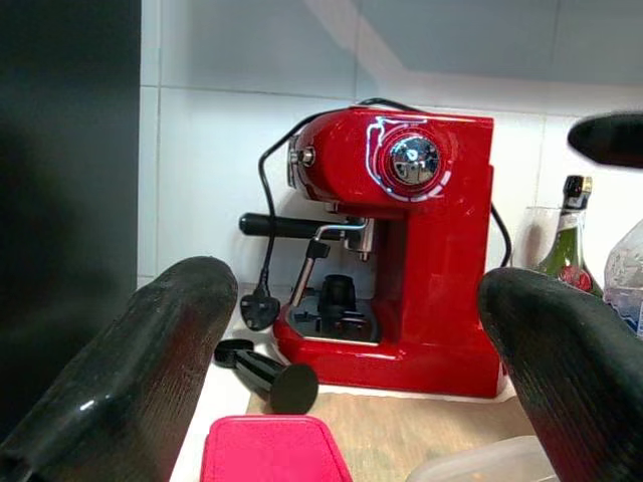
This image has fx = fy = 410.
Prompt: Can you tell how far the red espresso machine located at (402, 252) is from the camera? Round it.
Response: 42 cm

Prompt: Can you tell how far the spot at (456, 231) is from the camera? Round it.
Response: 40 cm

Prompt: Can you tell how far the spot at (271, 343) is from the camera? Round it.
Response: 47 cm

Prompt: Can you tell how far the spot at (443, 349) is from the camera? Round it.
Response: 41 cm

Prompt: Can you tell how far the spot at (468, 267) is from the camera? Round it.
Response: 40 cm

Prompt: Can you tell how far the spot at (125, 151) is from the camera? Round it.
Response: 53 cm

